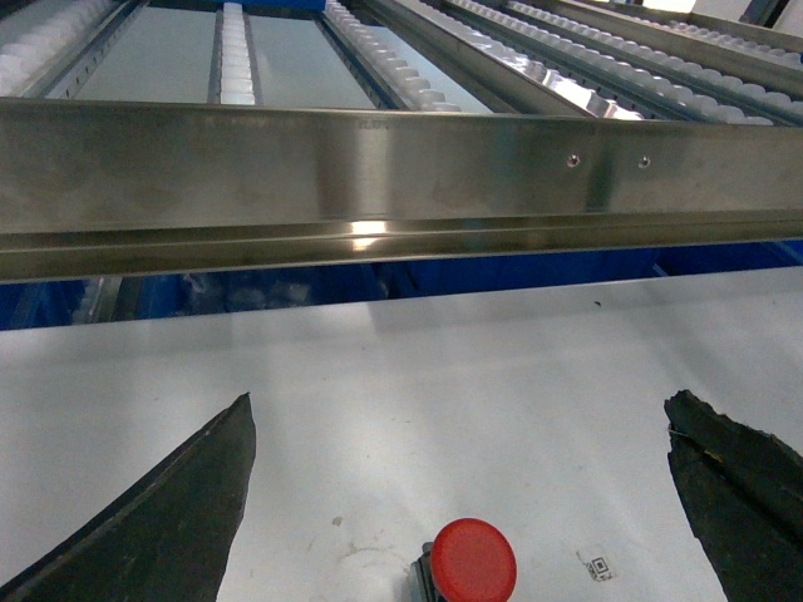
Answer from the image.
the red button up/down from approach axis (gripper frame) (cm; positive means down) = +12.9
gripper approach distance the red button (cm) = 5.8
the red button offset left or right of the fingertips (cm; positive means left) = -1.5
